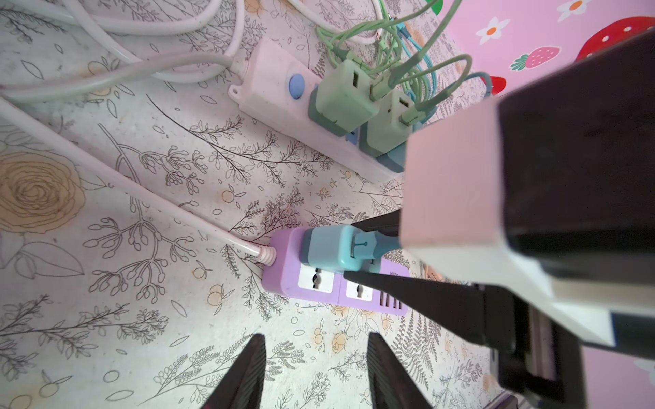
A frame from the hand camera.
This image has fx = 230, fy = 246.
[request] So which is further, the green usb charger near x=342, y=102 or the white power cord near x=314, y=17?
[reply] The white power cord
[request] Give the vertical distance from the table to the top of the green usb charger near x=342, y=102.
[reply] 7.3 cm
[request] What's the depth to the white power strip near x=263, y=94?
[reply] 16.8 cm
